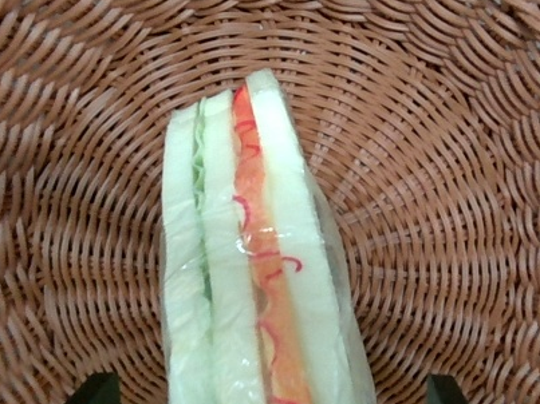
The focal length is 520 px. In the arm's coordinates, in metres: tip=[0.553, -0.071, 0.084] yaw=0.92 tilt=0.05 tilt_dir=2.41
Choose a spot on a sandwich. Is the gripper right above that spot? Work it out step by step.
Sandwich: pixel (259, 319)
Spot straight below the gripper: (277, 383)
Offset right in the image ≈ -0.003 m
Offset up in the image ≈ 0.028 m
Image right, in the arm's axes = (cos(yaw), sin(yaw)) = (cos(0.92), sin(0.92)) = (0.606, 0.796)
Image up, in the arm's axes = (-sin(yaw), cos(yaw)) = (-0.796, 0.606)
Move = offset right × image right + offset up × image up = -0.003 × (0.606, 0.796) + 0.028 × (-0.796, 0.606) = (-0.024, 0.015) m
Goal = tip + move = (0.553, -0.071) + (-0.024, 0.015) = (0.529, -0.056) m
Length of the move = √((-0.024)² + 0.015²) = 0.028 m
Lined up (within 0.02 m)? 0.028 ≥ 0.02, so no
